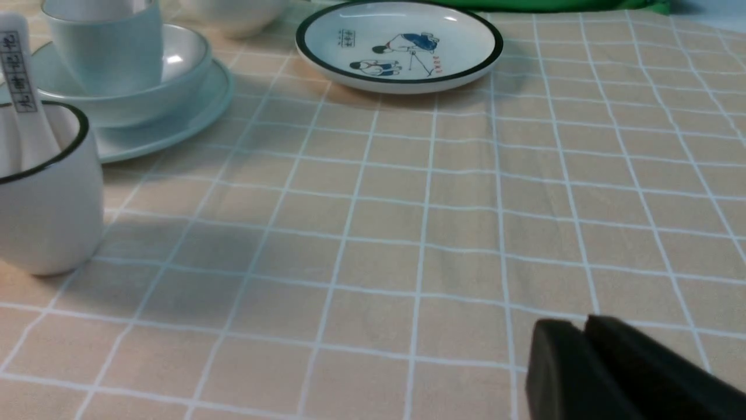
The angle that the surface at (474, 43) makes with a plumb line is 62°.
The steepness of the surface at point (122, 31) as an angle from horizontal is 88°.
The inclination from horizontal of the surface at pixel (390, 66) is 0°.
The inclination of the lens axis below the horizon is 41°.
